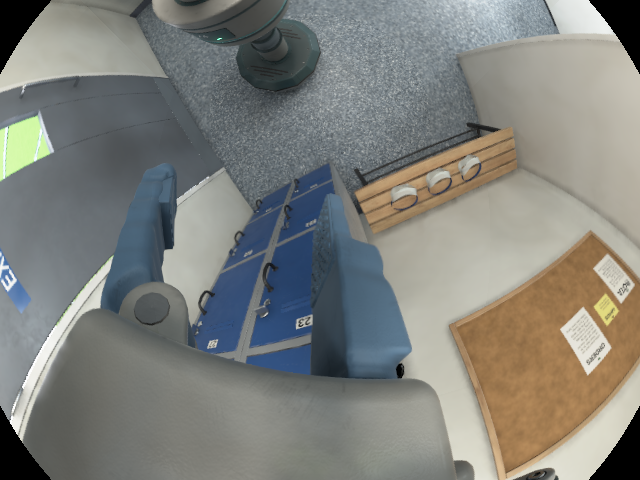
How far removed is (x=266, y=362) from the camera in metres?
0.382

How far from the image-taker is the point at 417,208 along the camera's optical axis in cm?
122.1

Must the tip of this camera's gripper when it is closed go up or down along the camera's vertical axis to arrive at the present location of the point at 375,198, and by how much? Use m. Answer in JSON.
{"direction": "up", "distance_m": 0.218}

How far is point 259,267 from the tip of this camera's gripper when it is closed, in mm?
622

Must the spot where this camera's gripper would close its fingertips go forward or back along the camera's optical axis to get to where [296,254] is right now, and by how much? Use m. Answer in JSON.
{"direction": "forward", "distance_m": 0.522}

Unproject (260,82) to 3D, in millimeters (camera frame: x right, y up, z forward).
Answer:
(-363, 960, 1046)

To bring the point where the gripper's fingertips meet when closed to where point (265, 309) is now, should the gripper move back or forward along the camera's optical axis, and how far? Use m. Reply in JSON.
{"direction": "forward", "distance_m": 0.351}

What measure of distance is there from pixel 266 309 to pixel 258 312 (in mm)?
27

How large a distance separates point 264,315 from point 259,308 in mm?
21

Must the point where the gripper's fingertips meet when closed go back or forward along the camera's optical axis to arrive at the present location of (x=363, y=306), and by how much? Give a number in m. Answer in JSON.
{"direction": "back", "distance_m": 0.085}

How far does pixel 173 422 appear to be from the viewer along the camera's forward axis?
18 millimetres

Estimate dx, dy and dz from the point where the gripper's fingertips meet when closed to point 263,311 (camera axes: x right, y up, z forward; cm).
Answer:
(-13.7, -19.2, 35.5)

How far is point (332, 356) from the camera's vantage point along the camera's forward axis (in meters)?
0.054

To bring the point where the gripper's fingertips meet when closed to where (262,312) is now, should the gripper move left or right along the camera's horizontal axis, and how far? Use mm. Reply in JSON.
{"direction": "left", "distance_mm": 141}

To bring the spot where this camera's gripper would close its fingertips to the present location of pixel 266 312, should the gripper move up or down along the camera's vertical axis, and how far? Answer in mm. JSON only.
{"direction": "down", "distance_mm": 195}

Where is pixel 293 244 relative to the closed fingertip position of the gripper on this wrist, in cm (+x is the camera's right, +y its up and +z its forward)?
(-8.9, -3.3, 58.5)

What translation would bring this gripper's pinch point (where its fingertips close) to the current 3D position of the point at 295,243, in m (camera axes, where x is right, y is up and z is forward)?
(-0.082, -0.029, 0.583)

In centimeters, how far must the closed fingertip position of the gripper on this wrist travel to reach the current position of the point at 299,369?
31.7

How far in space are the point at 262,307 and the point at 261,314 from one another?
1.04 inches

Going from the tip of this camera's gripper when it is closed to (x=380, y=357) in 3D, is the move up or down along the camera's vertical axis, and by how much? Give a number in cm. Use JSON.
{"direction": "down", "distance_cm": 4.6}
